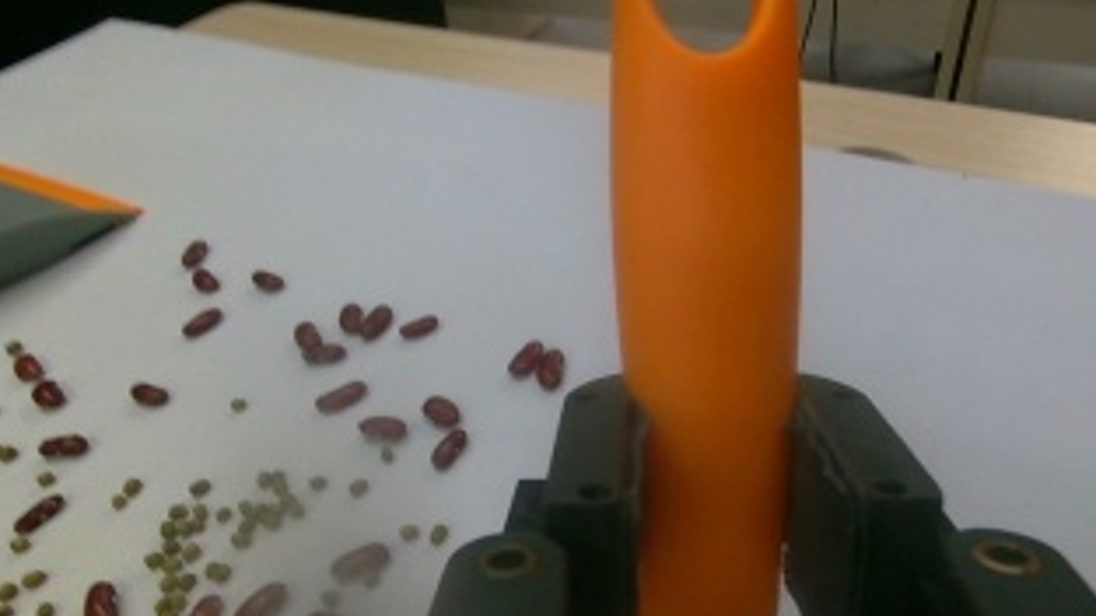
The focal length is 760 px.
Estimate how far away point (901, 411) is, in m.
0.24
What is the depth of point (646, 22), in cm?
7.7
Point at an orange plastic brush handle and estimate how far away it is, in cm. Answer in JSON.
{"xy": [705, 106], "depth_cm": 7.6}
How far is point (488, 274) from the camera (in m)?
0.30
